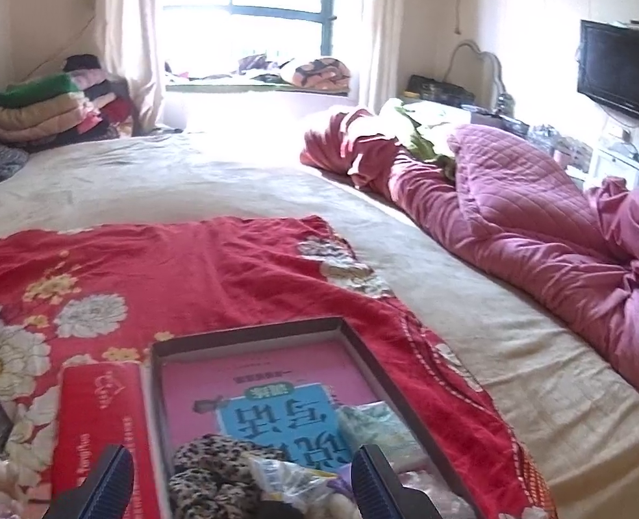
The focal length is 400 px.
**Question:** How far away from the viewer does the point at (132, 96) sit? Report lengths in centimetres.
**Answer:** The camera is 231.5 centimetres from the point at (132, 96).

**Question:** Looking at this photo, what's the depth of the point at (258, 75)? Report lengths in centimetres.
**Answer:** About 303.0 centimetres from the camera.

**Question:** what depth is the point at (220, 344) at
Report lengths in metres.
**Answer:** 0.420 metres, roughly.

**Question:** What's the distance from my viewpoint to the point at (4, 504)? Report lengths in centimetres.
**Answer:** Estimated at 19.1 centimetres.

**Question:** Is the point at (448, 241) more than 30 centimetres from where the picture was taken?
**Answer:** Yes

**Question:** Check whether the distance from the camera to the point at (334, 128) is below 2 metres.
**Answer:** Yes

